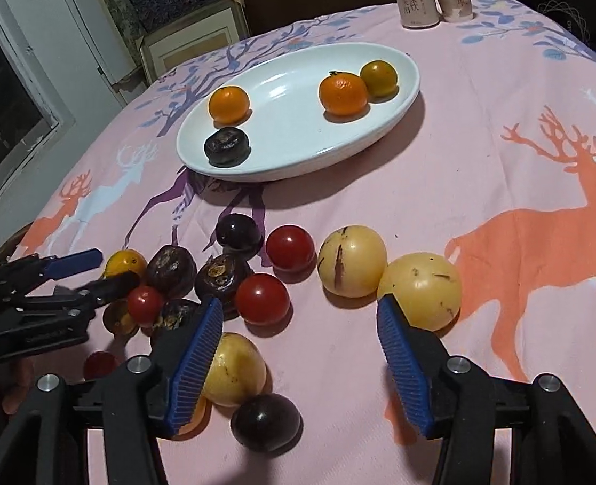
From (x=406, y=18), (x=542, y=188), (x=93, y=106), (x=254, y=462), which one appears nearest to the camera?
(x=254, y=462)

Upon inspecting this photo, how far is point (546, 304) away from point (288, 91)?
0.354 meters

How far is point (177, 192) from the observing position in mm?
321

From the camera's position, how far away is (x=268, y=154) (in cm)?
29.5

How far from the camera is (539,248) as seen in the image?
0.156 meters

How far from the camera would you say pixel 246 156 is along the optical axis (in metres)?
0.300

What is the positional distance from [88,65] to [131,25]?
0.386 m

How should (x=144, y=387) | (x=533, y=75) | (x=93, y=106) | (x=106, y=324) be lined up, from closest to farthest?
(x=144, y=387)
(x=106, y=324)
(x=533, y=75)
(x=93, y=106)

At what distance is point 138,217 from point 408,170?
266 mm

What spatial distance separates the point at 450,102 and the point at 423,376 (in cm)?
28.1

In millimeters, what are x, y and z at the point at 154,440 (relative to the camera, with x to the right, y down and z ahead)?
(-31, 43, 57)

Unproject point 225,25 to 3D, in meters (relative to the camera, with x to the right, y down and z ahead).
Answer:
(-0.333, -0.969, 1.224)

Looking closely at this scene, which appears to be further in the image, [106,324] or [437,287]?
[106,324]

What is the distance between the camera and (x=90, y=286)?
7.55 inches

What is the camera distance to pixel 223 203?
28.0cm

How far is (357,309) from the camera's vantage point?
0.589 ft

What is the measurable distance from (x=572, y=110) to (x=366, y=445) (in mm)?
313

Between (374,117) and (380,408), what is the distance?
0.788 feet

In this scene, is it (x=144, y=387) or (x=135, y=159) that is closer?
(x=144, y=387)

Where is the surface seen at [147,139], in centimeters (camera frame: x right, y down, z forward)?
(-23.4, -15.5, 45.2)

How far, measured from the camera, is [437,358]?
83 mm

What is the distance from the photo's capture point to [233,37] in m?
1.253
